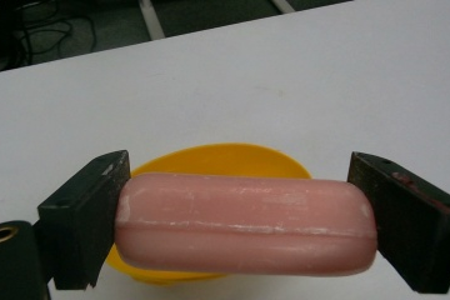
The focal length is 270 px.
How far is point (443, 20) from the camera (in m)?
0.360
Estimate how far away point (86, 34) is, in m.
1.389
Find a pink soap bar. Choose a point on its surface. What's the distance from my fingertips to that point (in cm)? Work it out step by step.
Where the fingertips would meet: pixel (234, 168), depth: about 11.4 cm
Pink soap bar: pixel (219, 224), depth: about 7.4 cm
Ahead = object depth - fingertip depth = 7.4 - 11.4 = -4.0 cm
Right of the fingertips: about -0.7 cm
Down from the fingertips: about 1.3 cm
Distance = sqrt(ahead^2 + right^2 + down^2) = sqrt((-4.0)^2 + (-0.7)^2 + 1.3^2) = 4.3 cm
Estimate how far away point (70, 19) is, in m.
1.452
